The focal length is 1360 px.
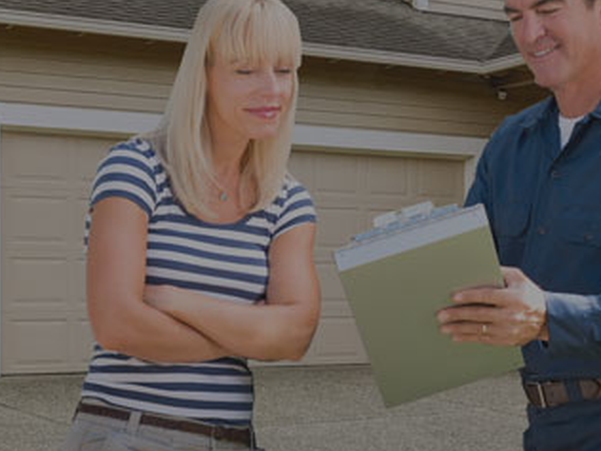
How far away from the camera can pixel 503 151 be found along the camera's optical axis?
2226 millimetres

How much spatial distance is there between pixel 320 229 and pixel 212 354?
8779mm

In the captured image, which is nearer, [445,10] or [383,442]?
[383,442]

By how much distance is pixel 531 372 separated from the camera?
2012 millimetres

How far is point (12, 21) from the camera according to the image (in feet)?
30.6

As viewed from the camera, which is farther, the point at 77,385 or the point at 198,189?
the point at 77,385

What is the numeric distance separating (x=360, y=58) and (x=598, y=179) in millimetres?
8424

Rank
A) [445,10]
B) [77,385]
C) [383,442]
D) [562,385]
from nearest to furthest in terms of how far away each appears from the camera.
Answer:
[562,385] → [383,442] → [77,385] → [445,10]

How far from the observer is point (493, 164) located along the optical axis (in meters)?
2.24

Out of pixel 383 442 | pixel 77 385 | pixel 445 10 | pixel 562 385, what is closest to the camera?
pixel 562 385

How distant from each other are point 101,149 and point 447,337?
28.6 ft

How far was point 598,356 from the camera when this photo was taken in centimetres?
179

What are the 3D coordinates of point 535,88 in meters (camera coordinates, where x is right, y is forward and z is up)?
(2.03, 11.56, 1.18)

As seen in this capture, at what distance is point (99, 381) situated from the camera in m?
2.09

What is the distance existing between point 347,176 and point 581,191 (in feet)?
29.7

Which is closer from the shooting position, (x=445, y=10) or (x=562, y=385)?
(x=562, y=385)

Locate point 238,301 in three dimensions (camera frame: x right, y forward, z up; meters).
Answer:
(-0.09, 2.08, -0.12)

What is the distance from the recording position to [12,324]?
9919mm

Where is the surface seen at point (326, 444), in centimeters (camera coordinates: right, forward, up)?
(13, 683, -109)

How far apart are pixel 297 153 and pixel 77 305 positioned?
6.89ft

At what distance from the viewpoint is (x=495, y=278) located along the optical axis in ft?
5.49

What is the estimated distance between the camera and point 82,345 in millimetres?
10212

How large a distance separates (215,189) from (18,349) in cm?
814
